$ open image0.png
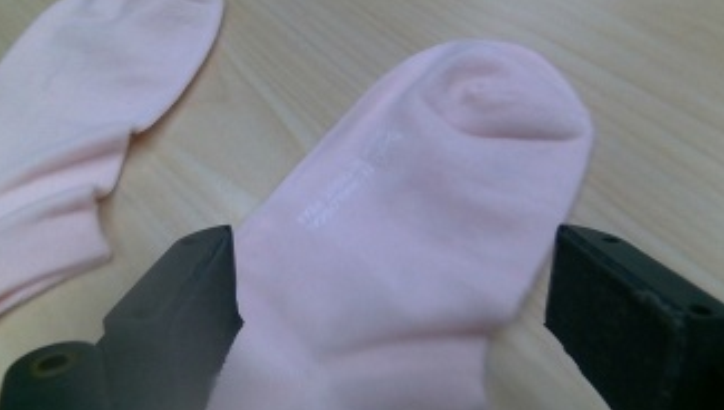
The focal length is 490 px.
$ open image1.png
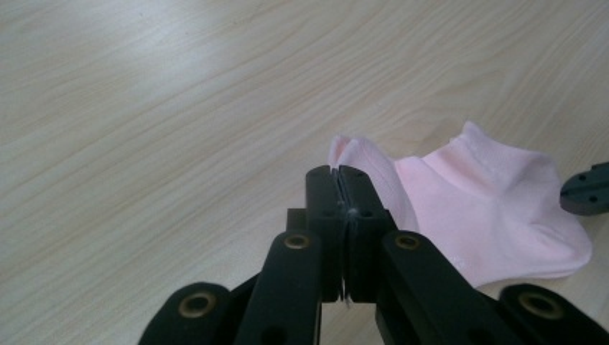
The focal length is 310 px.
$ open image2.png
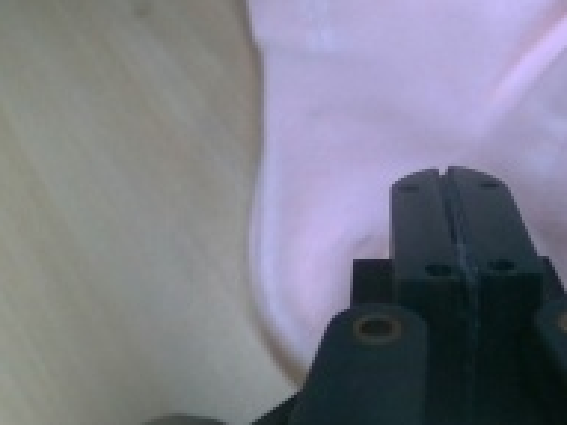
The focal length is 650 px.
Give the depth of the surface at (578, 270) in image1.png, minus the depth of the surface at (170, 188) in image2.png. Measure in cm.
3.0
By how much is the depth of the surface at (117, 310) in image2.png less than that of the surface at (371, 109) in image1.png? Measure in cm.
8.2
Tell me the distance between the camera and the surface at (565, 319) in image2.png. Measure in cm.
6.4
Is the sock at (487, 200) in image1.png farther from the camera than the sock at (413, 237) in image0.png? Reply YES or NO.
YES.
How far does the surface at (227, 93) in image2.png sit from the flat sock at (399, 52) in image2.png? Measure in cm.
4.3
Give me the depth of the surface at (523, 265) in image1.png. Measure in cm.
17.5
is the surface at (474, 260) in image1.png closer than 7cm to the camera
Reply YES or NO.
NO.
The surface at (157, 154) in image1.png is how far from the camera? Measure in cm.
18.8
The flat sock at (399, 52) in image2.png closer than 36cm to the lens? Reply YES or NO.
YES.
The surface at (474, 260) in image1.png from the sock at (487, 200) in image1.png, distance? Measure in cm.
3.8
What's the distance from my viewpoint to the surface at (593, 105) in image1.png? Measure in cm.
24.3
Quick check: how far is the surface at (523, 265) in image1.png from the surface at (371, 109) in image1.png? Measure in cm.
13.1
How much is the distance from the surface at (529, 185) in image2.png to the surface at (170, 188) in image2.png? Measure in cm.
7.8
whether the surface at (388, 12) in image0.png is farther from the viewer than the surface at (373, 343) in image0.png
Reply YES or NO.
YES.
